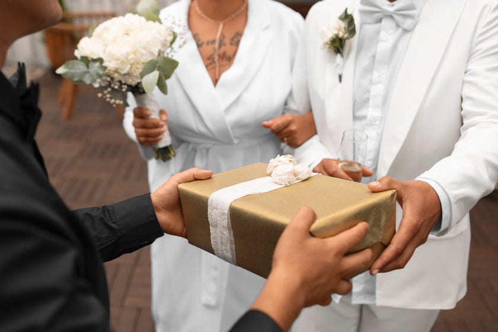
Question: how far away is the gold wrapped gift box at (282, 208) from the camera in this shot
Use a full sentence.
Answer: Seen from the camera, the gold wrapped gift box at (282, 208) lies at a depth of 1.07 meters.

Question: Can you tell how far point (262, 211) is from the camera? Tell me briefly.
Answer: The camera sees point (262, 211) at a depth of 1.06 meters.

Question: What's the distance from my viewpoint to the wooden chair? Use a full sentence.
Answer: The distance from the camera to the wooden chair is 4.32 meters.

Question: Distance of the champagne flute from the lens? Tell me briefly.
Answer: The champagne flute is at a depth of 1.37 meters.

